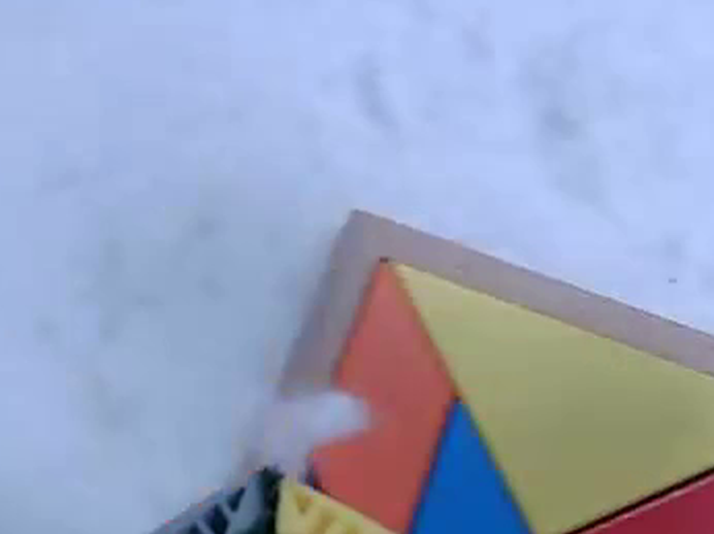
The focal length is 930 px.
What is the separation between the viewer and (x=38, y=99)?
0.230 metres

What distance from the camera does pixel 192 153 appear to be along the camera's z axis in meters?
0.226

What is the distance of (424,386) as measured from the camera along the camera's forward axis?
194 mm

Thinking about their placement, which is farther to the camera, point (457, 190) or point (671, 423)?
point (457, 190)

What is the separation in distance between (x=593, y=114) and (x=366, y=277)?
0.246ft

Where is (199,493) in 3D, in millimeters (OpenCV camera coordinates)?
(-33, 48, 192)

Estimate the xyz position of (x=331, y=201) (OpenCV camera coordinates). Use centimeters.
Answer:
(-0.6, -1.6, 22.2)

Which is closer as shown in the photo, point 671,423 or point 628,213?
point 671,423

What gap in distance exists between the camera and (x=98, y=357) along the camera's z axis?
8.02 inches

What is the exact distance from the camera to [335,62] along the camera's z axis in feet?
0.782

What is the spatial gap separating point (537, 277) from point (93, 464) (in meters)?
0.104

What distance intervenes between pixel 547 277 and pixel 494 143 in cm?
4.1

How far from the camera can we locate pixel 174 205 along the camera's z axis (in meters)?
0.220

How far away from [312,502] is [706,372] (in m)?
0.117

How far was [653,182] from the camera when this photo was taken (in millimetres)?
228

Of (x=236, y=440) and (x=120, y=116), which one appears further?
(x=120, y=116)

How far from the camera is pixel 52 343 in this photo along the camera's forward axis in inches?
8.05

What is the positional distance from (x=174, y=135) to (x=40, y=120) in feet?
0.107

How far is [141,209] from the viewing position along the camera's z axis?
0.219m

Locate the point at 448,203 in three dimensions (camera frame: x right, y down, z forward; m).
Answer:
(0.022, -0.015, 0.224)
